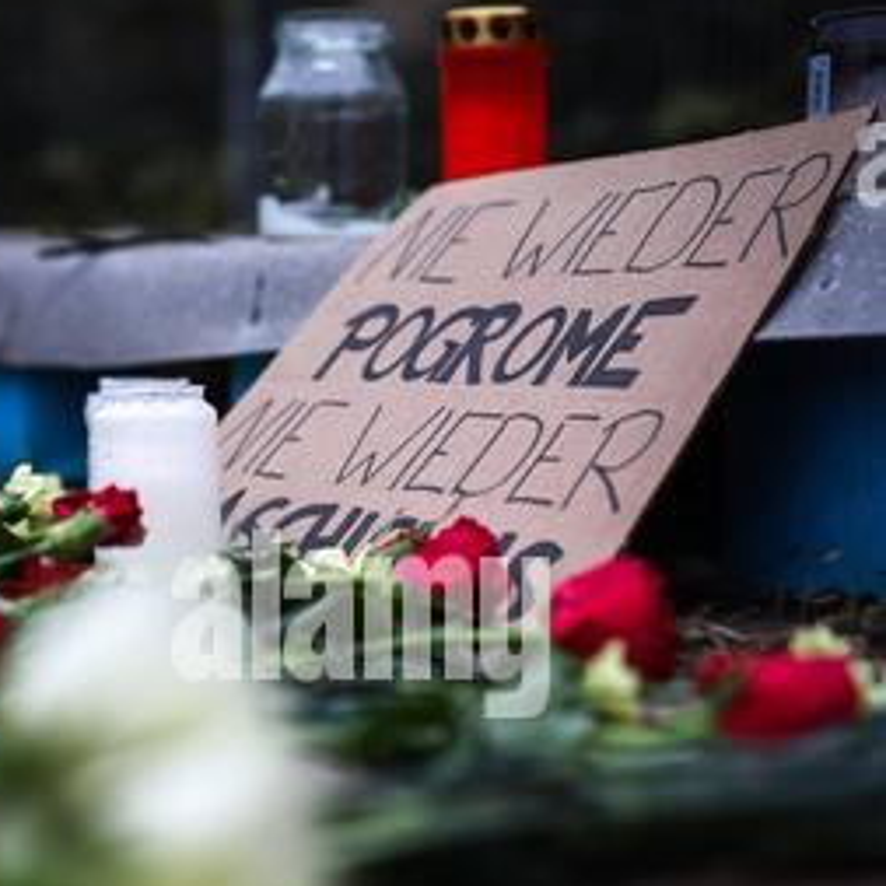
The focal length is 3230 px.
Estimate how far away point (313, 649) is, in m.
1.208
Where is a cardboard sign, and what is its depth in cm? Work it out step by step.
Pixel: (530, 344)
Endpoints: (229, 520), (866, 113)
Size in pixels = sqrt((866 - 229)^2 + (520 - 113)^2) = 756 px
Physical size: about 36.6 cm
Depth = focal length * physical size / size in pixels = 3230 * 36.6 / 756 = 156.4 cm
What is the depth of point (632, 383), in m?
1.485
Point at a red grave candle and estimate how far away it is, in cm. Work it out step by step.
Pixel: (492, 89)
Endpoints: (488, 173), (495, 5)
Size in pixels = sqrt((495 - 488)^2 + (173 - 5)^2) = 168 px
Physical size: about 9.9 cm
Depth = focal length * physical size / size in pixels = 3230 * 9.9 / 168 = 190.3 cm
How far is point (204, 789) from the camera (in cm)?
87.6
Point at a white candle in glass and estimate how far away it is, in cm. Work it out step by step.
Pixel: (159, 464)
Endpoints: (131, 379), (190, 555)
Size in pixels = sqrt((190 - 131)^2 + (555 - 379)^2) = 186 px
Physical size: about 8.1 cm
Depth = focal length * physical size / size in pixels = 3230 * 8.1 / 186 = 140.7 cm
